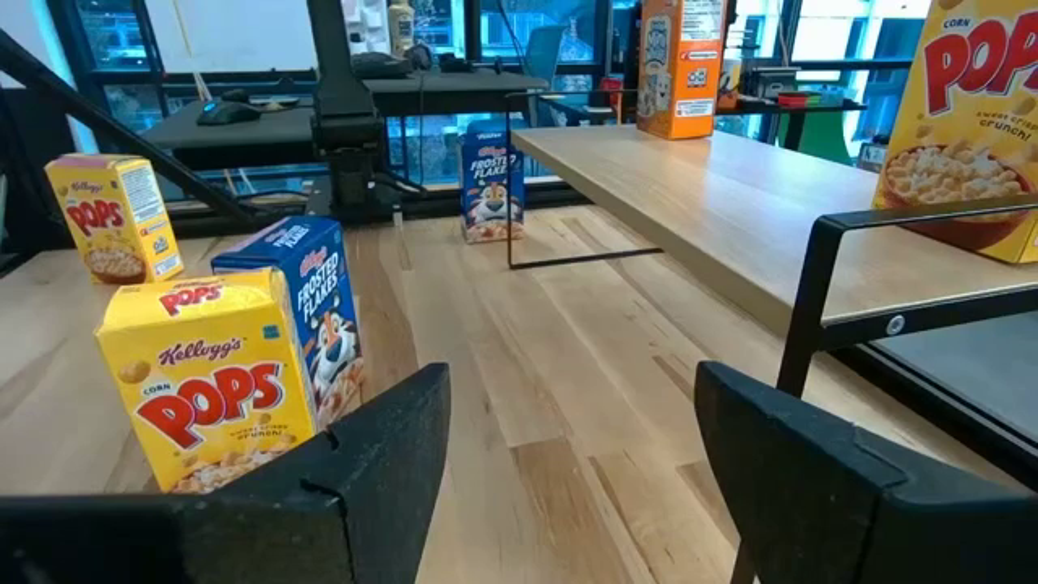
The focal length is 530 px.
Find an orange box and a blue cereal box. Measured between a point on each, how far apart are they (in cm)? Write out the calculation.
Orange box: pixel (683, 23), depth ≈ 42.0 cm
Blue cereal box: pixel (297, 245), depth ≈ 29.7 cm
Difference in the image plane ≈ 31.8 cm
Depth difference = 42.0 − 29.7 = 12.3 cm
Total distance = √(difference in the image plane² + depth difference²) = √(31.8² + 12.3²) = 34.1 cm
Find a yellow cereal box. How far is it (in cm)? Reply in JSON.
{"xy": [197, 334], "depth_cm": 23.0}
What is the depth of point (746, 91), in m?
2.672
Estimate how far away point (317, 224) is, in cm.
32.9
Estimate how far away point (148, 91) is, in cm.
310.0
